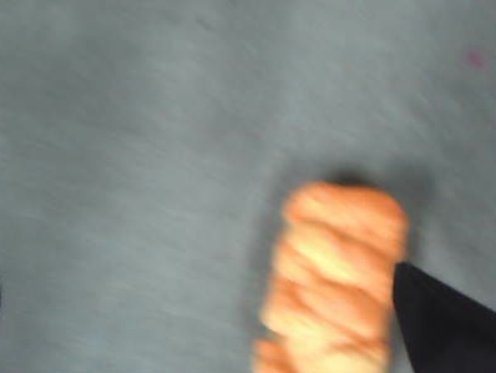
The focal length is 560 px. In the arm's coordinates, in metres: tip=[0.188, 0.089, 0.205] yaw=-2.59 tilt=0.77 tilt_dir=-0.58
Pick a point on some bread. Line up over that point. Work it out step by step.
Bread: pixel (333, 298)
Going straight down, the gripper lands at: (317, 307)
Gap right in the picture ≈ 0.007 m
Gap up in the picture ≈ 0.004 m
Picture right, in the arm's axes = (cos(yaw), sin(yaw)) = (cos(-2.59), sin(-2.59)) = (-0.852, -0.524)
Picture up, in the arm's axes = (-sin(yaw), cos(yaw)) = (0.524, -0.852)
Move = gap right × picture right + gap up × picture up = 0.007 × (-0.852, -0.524) + 0.004 × (0.524, -0.852) = (-0.004, -0.007) m
Target = tip + move = (0.188, 0.089) + (-0.004, -0.007) = (0.184, 0.082) m
Distance to move = √((-0.004)² + (-0.007)²) = 0.008 m
Lined up to begin with (within 0.02 m)? 0.008 < 0.02, so yes
